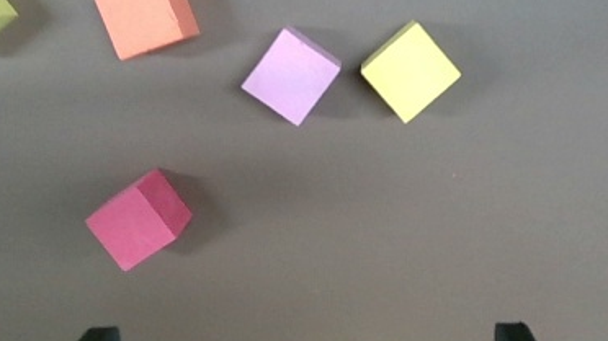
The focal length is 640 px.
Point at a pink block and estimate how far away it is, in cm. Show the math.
Location: (146, 216)
Edges: (104, 246), (176, 195)
Size in the image = √((176 - 104)² + (246 - 195)²) = 88 px
Real size ≈ 7.6 cm
Distance = focal length · real size / size in the image = 640 · 7.6 / 88 = 55.3 cm
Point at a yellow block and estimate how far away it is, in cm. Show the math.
Location: (407, 72)
Edges: (380, 96), (437, 47)
Size in the image = √((437 - 380)² + (96 - 47)²) = 75 px
Real size ≈ 6.3 cm
Distance = focal length · real size / size in the image = 640 · 6.3 / 75 = 53.8 cm
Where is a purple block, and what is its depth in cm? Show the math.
Location: (295, 72)
Edges: (270, 106), (315, 44)
Size in the image = √((315 - 270)² + (106 - 44)²) = 77 px
Real size ≈ 6.6 cm
Distance = focal length · real size / size in the image = 640 · 6.6 / 77 = 54.9 cm
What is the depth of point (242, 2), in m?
0.588
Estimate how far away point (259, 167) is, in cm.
61.5
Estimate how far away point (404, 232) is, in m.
0.624
